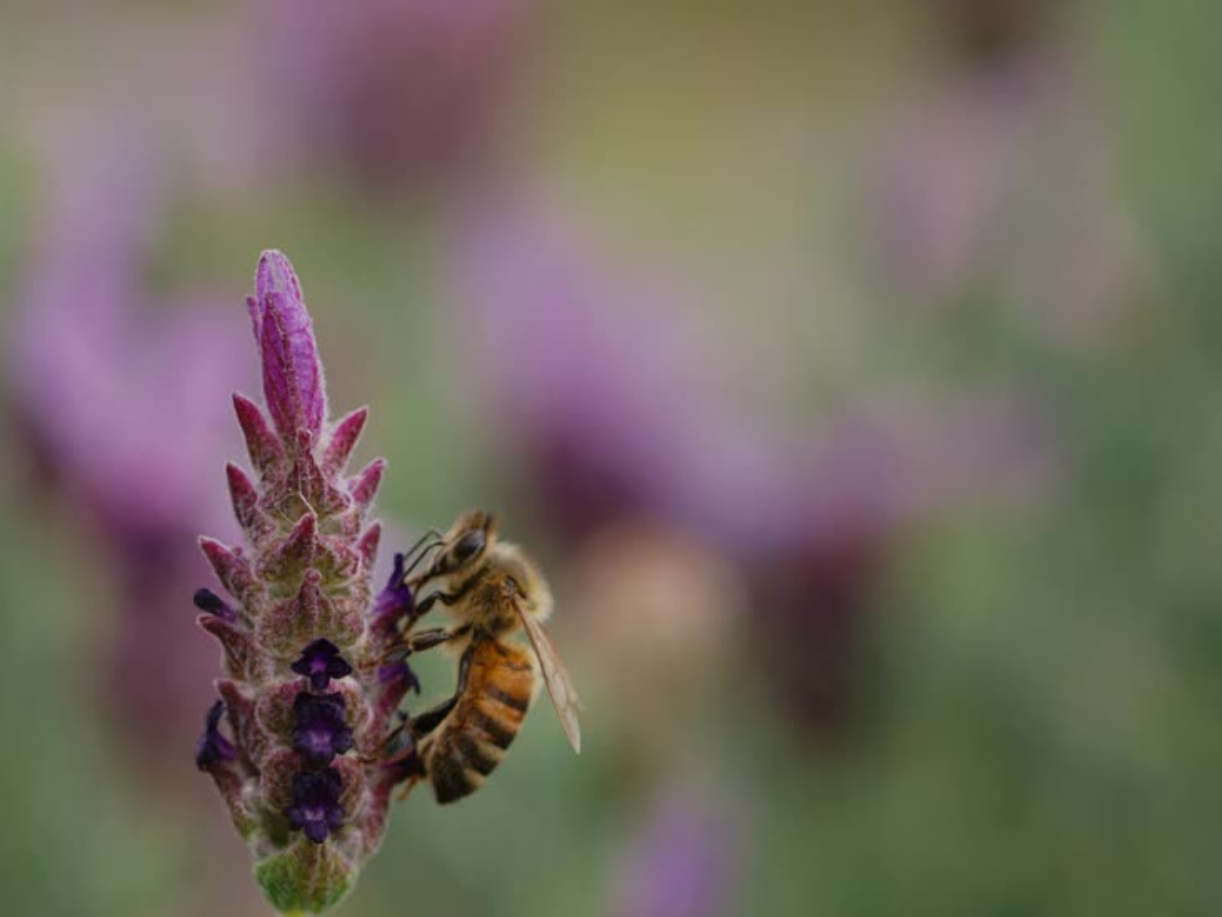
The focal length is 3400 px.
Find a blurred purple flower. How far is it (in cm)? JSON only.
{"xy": [127, 427], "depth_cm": 26.0}
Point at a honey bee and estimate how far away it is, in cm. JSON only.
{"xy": [484, 654], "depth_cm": 17.8}
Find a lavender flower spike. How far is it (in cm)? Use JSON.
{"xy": [299, 622], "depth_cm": 14.7}
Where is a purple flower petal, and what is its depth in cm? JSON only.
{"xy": [285, 347], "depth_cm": 14.4}
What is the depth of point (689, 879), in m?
0.265
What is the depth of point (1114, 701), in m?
0.339
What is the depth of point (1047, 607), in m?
0.355
